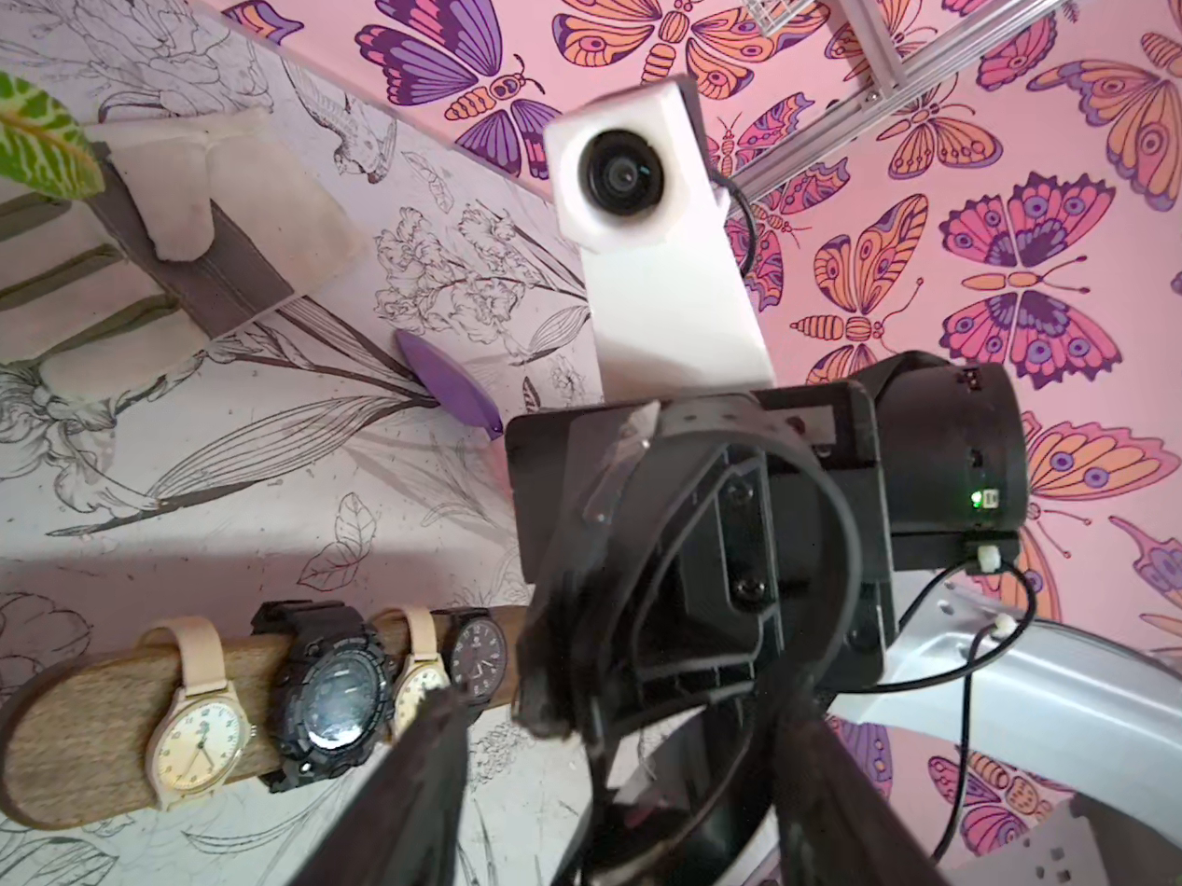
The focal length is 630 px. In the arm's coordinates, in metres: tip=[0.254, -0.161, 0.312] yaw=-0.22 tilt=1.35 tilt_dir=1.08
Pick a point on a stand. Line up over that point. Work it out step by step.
Stand: at (77, 754)
Spot straight below the gripper: (614, 730)
Gap right in the picture ≈ -0.017 m
Gap up in the picture ≈ 0.028 m, ignoring height (the point only appears below the landing spot because of the viewpoint)
Picture right, in the arm's axes = (cos(yaw), sin(yaw)) = (cos(-0.22), sin(-0.22)) = (0.976, -0.218)
Picture up, in the arm's axes = (-sin(yaw), cos(yaw)) = (0.218, 0.976)
Move = gap right × picture right + gap up × picture up = -0.017 × (0.976, -0.218) + 0.028 × (0.218, 0.976) = (-0.010, 0.031) m
New position = tip + move = (0.254, -0.161) + (-0.010, 0.031) = (0.244, -0.130) m
Distance to move = √((-0.010)² + 0.031²) = 0.033 m
Lined up already (within 0.02 m)? 0.033 ≥ 0.02, so no
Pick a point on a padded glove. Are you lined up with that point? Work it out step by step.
Padded glove: at (77, 253)
Spot straight below the gripper: (614, 730)
Gap right in the picture ≈ -0.112 m
Gap up in the picture ≈ 0.247 m
Picture right, in the arm's axes = (cos(yaw), sin(yaw)) = (cos(-0.22), sin(-0.22)) = (0.976, -0.218)
Picture up, in the arm's axes = (-sin(yaw), cos(yaw)) = (0.218, 0.976)
Move = gap right × picture right + gap up × picture up = -0.112 × (0.976, -0.218) + 0.247 × (0.218, 0.976) = (-0.055, 0.265) m
New position = tip + move = (0.254, -0.161) + (-0.055, 0.265) = (0.199, 0.104) m
Distance to move = √((-0.055)² + 0.265²) = 0.271 m
Lined up (within 0.02 m)? 0.271 ≥ 0.02, so no
